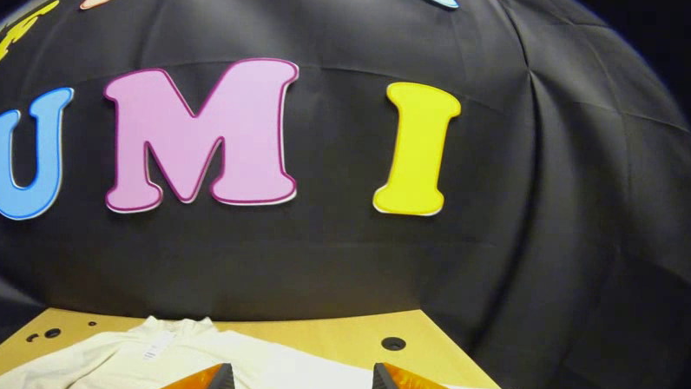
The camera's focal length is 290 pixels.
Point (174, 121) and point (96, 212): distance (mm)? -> Roughly 261 millimetres.
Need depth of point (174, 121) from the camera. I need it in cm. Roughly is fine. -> Roughly 41 centimetres.
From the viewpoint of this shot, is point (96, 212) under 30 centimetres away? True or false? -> False.
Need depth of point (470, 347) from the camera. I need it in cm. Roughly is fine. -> Roughly 67 centimetres.
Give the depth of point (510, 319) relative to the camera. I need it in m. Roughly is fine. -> Roughly 0.60 metres.
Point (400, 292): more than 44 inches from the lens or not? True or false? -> False.
